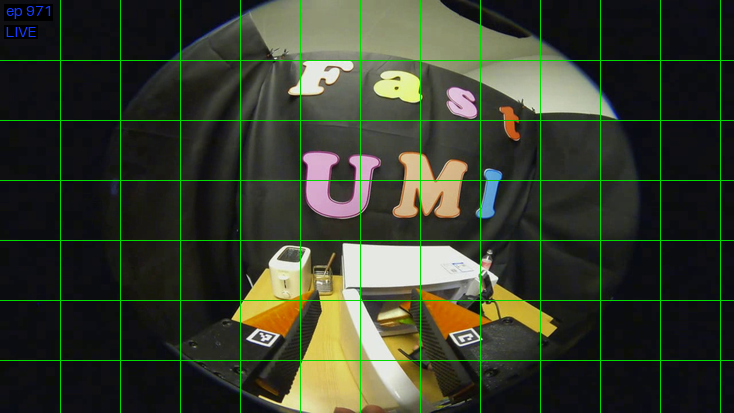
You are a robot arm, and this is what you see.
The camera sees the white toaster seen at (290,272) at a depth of 0.49 metres.
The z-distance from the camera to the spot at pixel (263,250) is 0.69 metres.
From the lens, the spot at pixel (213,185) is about 0.48 metres away.
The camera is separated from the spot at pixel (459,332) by 0.07 metres.
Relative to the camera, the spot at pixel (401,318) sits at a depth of 0.33 metres.
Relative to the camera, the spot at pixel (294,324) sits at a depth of 0.08 metres.
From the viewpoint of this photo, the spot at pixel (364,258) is 0.45 metres away.
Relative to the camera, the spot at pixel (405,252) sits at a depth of 0.52 metres.
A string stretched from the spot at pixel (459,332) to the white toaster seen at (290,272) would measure 0.53 metres.
